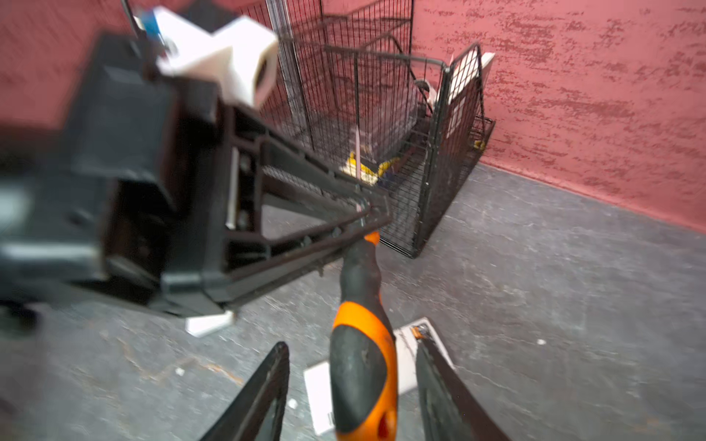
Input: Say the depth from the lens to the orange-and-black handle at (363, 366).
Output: 82 mm
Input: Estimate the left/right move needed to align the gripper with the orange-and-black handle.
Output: right 6 mm
